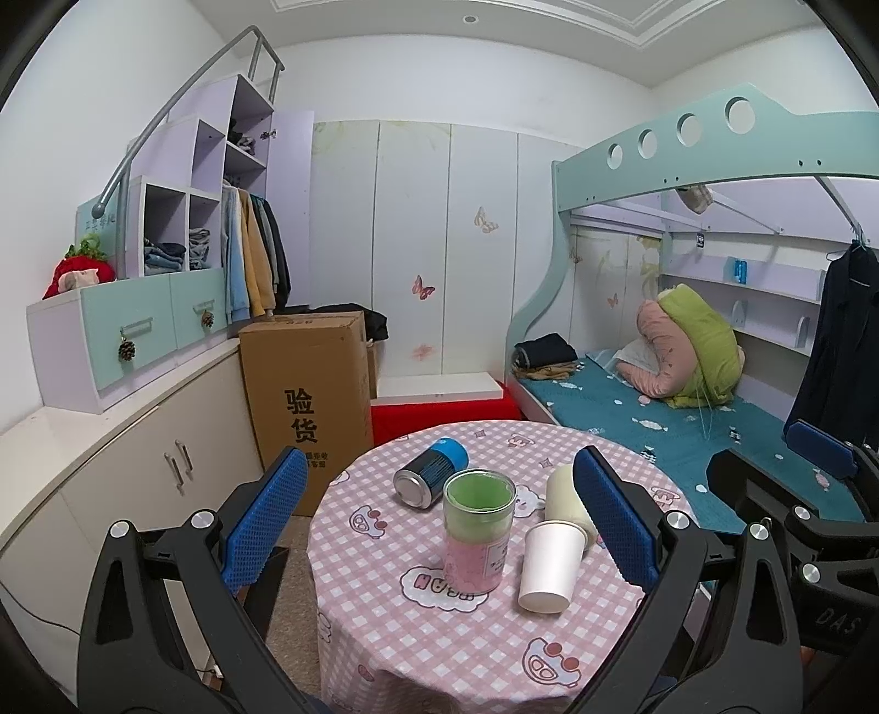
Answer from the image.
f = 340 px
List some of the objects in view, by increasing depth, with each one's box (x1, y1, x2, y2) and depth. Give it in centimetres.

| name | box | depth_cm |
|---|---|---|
| white paper cup | [518, 521, 587, 614] | 28.3 |
| blue black can | [393, 438, 469, 509] | 41.4 |
| folded dark clothing | [154, 242, 186, 259] | 77.6 |
| cardboard box | [239, 313, 373, 516] | 109.6 |
| green pillow | [658, 284, 741, 407] | 118.6 |
| brown jacket | [238, 189, 275, 317] | 119.9 |
| pink pillow | [616, 300, 698, 398] | 129.5 |
| folded dark clothing | [308, 304, 388, 342] | 160.9 |
| folded dark clothing | [513, 333, 577, 370] | 171.0 |

